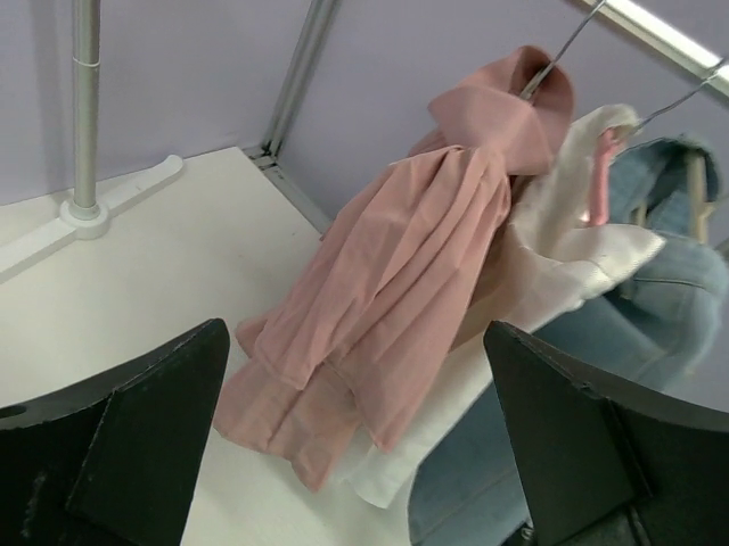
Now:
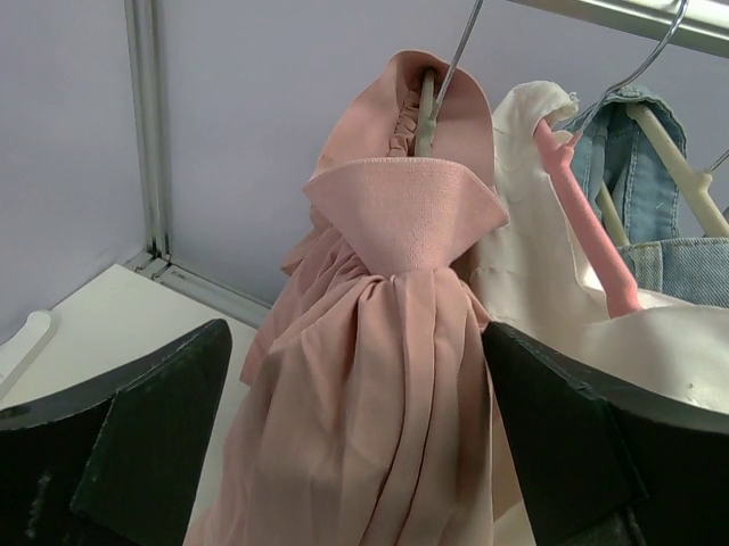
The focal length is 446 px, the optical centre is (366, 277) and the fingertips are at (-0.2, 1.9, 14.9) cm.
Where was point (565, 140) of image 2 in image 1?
[615, 141]
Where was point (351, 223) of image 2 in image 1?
[456, 121]
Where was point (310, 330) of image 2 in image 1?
[417, 157]
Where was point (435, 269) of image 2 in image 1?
[493, 153]
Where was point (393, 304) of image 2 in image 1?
[464, 159]
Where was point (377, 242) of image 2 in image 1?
[467, 132]
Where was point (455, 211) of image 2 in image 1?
[518, 130]
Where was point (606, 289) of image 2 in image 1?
[588, 217]
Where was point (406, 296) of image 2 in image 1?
[473, 156]
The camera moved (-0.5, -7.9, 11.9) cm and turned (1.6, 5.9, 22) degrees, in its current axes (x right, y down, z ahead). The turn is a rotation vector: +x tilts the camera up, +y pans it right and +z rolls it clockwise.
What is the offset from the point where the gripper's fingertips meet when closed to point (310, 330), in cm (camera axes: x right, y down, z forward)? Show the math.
Same point in image 1: (417, 157)
Lens distortion: small
Without the rotation = (417, 157) rotated by (-1.6, -5.9, -22) degrees = (326, 169)
Disparity in y = 169 - 330 = -161 px
Pixels from centre = 169 - 277 = -108 px
Depth = (focal length · move down - pixels from centre · move ahead) / disparity = (446 · (-7.9) - (-108) · 11.9) / (-161) = (-3523.4 - (-1285.2)) / (-161) = -2238.2 / (-161) = 13.9 cm
Right of the camera = (x - centre x) · depth / focal length = (310 - 366) · 13.9 / 446 = -1.7 cm
Down from the camera = (y - centre y) · depth / focal length = (330 - 277) · 13.9 / 446 = 1.7 cm
Offset = (right, down, depth) - fingertips = (-1.7, 1.7, 13.9) - (-0.2, 1.9, 14.9) = (-1.5, -0.2, -1.0) cm
Between the fingers? yes
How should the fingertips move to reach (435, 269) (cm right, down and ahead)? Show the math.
Same point in image 1: (493, 153)
Lens distortion: small
Without the rotation = (493, 153) rotated by (-1.6, -5.9, -22) degrees = (393, 139)
Disparity in y = 139 - 269 = -130 px
Pixels from centre = 139 - 277 = -138 px
Depth = (focal length · move down - pixels from centre · move ahead) / disparity = (446 · (-7.9) - (-138) · 11.9) / (-130) = (-3523.4 - (-1642.2)) / (-130) = -1881.2 / (-130) = 14.5 cm
Right of the camera = (x - centre x) · depth / focal length = (435 - 366) · 14.5 / 446 = 2.2 cm
Down from the camera = (y - centre y) · depth / focal length = (269 - 277) · 14.5 / 446 = -0.3 cm
Offset = (right, down, depth) - fingertips = (2.2, -0.3, 14.5) - (-0.2, 1.9, 14.9) = (2.4, -2.2, -0.4) cm
Between the fingers? maybe
